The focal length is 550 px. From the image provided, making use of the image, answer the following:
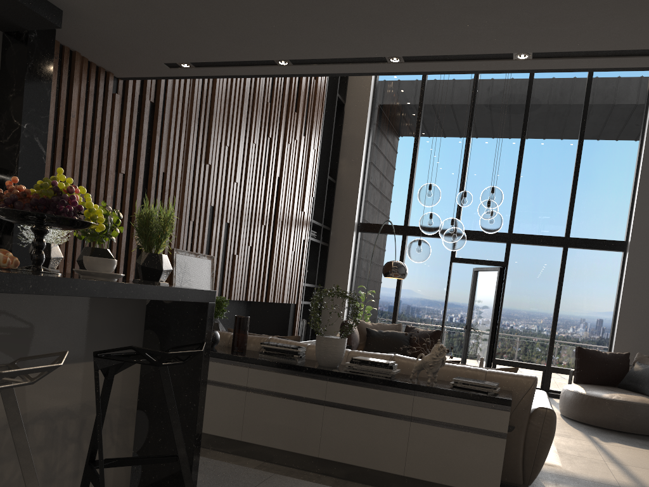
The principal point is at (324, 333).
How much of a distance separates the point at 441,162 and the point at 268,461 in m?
7.13

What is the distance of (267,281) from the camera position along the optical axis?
724 centimetres

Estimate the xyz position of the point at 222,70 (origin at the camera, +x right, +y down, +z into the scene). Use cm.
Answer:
(-71, -182, 384)

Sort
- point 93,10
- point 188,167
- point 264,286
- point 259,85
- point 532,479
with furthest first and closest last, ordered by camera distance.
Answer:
point 264,286 → point 259,85 → point 188,167 → point 532,479 → point 93,10

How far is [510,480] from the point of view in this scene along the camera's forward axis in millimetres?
3766

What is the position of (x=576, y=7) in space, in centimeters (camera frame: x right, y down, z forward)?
(118, -152, 259)

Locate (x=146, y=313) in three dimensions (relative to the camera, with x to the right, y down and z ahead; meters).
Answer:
(-0.75, -0.09, 2.33)

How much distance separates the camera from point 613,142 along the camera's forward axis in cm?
853

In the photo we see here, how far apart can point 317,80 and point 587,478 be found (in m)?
6.25

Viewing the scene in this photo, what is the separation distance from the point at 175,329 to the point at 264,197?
4843 mm

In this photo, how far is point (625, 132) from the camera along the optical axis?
8.48 m

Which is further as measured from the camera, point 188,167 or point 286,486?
point 188,167

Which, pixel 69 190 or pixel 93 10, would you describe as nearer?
pixel 69 190

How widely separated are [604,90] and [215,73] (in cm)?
714

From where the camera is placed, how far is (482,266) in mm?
25937

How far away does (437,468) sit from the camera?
3.43 meters

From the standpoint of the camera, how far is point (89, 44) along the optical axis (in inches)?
144

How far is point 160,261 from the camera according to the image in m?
2.12

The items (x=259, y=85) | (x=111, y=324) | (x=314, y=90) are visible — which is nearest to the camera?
(x=111, y=324)

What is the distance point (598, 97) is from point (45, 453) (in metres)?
9.39

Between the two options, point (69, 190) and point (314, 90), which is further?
point (314, 90)

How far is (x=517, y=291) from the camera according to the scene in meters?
9.05

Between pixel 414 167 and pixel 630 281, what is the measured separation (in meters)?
3.84
